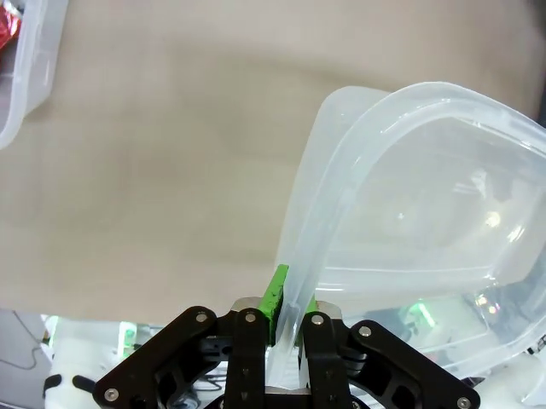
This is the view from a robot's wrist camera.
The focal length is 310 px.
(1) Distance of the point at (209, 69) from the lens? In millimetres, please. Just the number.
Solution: 256
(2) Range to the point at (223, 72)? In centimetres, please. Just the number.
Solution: 26.1
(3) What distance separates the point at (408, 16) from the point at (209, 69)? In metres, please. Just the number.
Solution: 0.217
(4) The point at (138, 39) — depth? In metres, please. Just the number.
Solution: 0.223
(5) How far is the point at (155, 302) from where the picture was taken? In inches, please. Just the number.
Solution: 13.5
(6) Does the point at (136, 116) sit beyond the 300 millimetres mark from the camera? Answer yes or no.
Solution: No.
